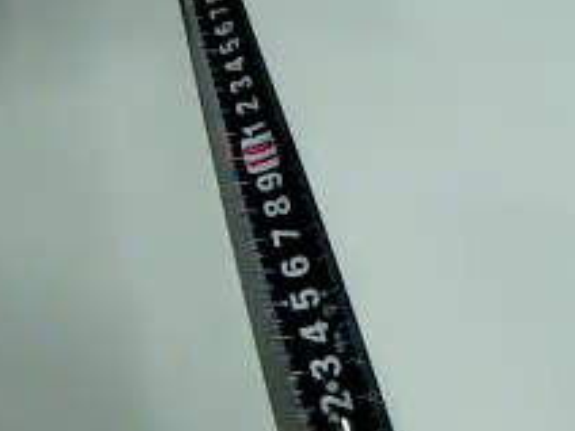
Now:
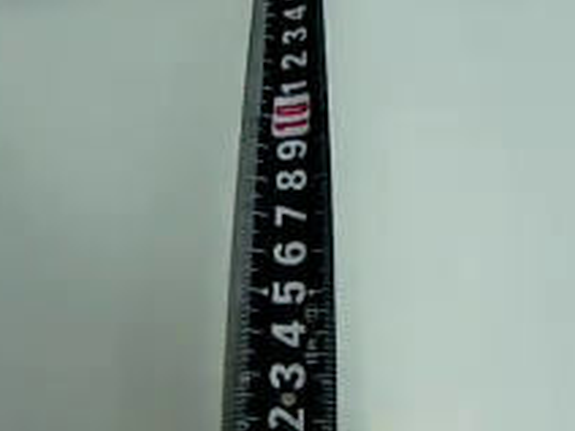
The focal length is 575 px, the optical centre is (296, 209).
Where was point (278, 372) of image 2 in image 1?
[316, 367]
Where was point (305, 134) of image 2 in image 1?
[277, 166]
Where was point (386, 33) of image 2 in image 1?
[306, 61]
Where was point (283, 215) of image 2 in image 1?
[279, 237]
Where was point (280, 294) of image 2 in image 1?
[298, 302]
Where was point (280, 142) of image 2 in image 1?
[257, 177]
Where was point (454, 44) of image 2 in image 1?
[366, 58]
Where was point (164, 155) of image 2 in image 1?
[144, 209]
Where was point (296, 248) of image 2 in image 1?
[300, 261]
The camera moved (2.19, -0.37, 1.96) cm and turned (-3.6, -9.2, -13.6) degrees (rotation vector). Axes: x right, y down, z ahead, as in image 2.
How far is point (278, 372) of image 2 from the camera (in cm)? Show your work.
Same point in image 1: (316, 367)
Lens distortion: small
Without the rotation = (316, 367) rotated by (3.6, 9.2, 13.6) degrees = (374, 342)
Shift in x = 374 - 278 = 96 px
Pixels from centre = 374 - 296 = 78 px
Depth = (focal length * move right - pixels from centre * move ahead) / shift = (575 * 2.19 - 78 * 1.96) / 96 = (1259.25 - 152.88) / 96 = 1106.37 / 96 = 11.5 cm
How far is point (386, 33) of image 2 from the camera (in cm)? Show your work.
Same point in image 1: (306, 61)
Lens distortion: too large to triangulate
Estimated depth ≈ 18.5 cm
